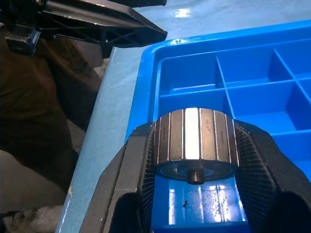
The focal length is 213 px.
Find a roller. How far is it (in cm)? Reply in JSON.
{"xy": [195, 151], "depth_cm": 7.6}
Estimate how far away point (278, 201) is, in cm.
6.0
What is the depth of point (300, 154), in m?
0.150
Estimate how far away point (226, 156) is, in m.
0.077
